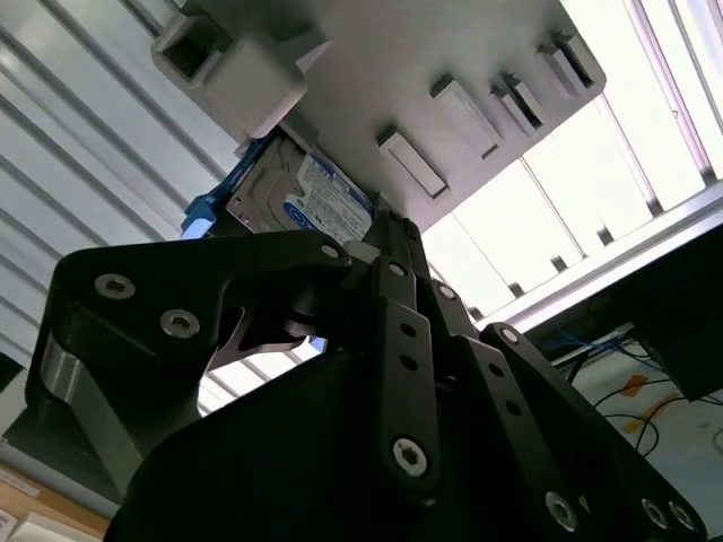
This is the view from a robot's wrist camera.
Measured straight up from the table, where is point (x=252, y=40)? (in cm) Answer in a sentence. Its height is 14.3 cm.
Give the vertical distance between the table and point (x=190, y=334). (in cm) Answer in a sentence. Its height is 25.5 cm.
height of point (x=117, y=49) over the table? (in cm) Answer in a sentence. It's 0.0 cm up.
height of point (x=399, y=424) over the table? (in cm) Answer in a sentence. It's 26.7 cm up.
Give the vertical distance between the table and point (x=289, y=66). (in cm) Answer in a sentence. Its height is 13.8 cm.
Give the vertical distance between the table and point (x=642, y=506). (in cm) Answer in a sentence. It's 26.9 cm up.
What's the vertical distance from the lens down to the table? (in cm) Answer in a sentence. The camera is at 31.5 cm.
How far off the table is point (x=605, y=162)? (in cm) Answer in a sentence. It's 0.0 cm up.
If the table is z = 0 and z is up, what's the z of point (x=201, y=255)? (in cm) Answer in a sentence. Its height is 23.3 cm.
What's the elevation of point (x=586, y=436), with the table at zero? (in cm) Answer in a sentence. It's 25.3 cm up.
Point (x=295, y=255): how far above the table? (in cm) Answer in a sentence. It's 22.1 cm up.
